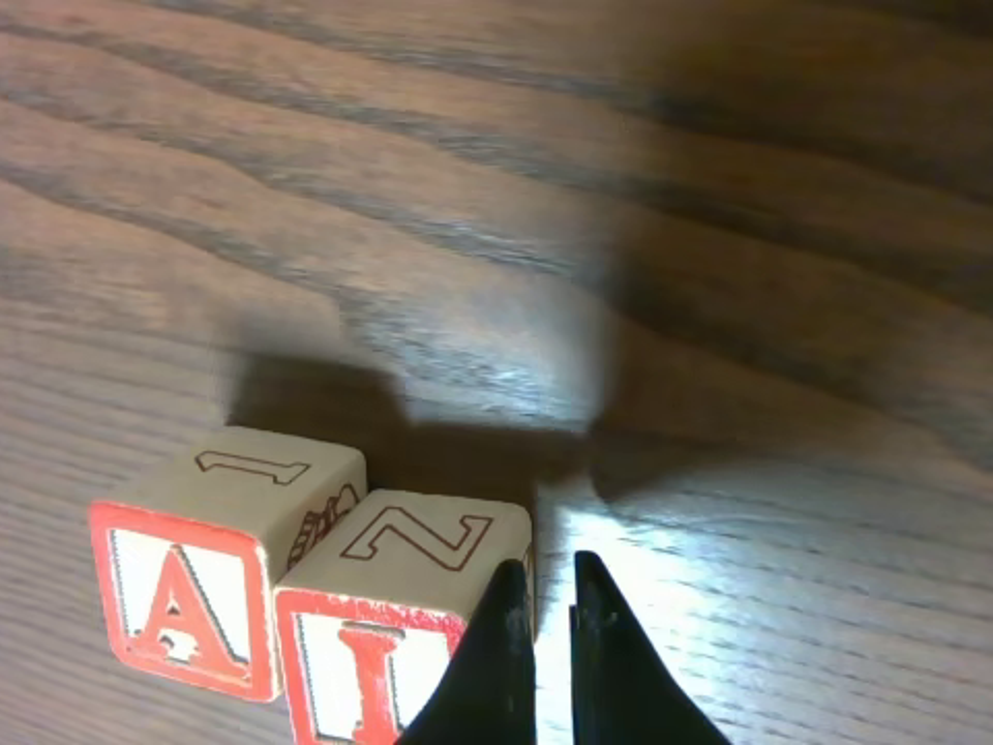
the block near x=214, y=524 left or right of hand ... Left
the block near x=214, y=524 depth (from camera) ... 9.4 centimeters
